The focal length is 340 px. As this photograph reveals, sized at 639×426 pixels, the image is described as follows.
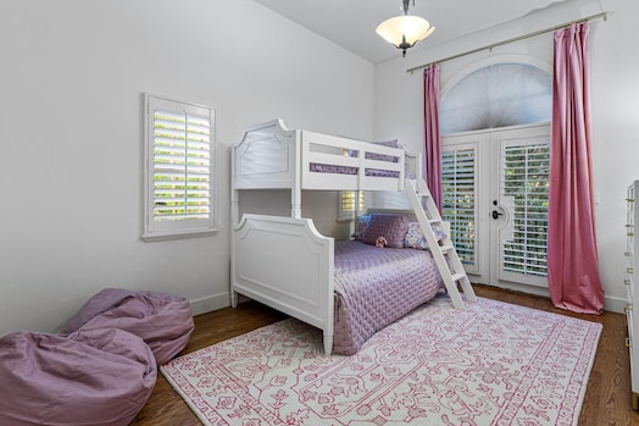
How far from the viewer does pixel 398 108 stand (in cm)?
473

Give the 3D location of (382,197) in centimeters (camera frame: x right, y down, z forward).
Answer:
(94, -24, 488)

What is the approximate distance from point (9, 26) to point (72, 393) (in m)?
2.29

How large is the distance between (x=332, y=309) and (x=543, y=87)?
333 centimetres

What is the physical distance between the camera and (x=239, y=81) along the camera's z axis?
133 inches

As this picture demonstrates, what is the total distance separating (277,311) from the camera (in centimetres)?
325

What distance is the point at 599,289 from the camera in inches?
119

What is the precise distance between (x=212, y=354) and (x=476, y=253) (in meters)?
3.15

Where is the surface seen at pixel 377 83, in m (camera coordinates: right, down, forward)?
(0.89, -1.98, 4.98)

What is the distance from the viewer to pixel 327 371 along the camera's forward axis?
2.14 metres

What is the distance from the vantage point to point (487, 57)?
3.80m

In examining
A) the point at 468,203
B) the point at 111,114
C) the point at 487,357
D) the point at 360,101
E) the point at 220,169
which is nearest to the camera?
the point at 487,357

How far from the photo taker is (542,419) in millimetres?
1632

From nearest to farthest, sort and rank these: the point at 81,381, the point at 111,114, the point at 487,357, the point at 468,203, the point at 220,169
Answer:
the point at 81,381 < the point at 487,357 < the point at 111,114 < the point at 220,169 < the point at 468,203

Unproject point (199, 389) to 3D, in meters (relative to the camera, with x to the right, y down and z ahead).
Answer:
(-0.67, 0.99, 1.99)

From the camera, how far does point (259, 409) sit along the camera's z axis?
1.80 meters

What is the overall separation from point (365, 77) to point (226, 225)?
3042 millimetres

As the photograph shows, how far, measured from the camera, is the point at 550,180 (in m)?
3.23

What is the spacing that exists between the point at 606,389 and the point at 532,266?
6.26 ft

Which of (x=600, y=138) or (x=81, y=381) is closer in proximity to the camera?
(x=81, y=381)

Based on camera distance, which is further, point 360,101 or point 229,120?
point 360,101

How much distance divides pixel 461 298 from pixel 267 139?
2.43 meters

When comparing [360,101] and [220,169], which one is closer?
[220,169]
